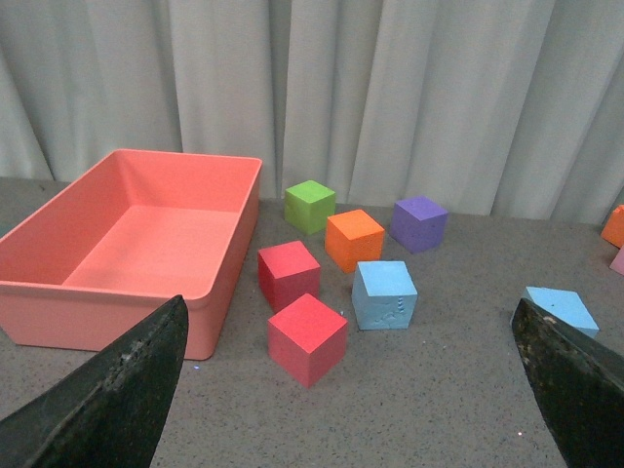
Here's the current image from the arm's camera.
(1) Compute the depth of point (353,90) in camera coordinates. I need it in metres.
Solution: 0.630 m
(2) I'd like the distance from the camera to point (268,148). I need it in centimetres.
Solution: 67.8 cm
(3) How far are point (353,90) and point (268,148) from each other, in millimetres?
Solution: 173 mm
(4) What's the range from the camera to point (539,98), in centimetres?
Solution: 61.3 cm
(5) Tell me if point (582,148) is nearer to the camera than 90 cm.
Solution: yes
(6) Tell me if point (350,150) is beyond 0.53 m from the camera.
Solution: yes
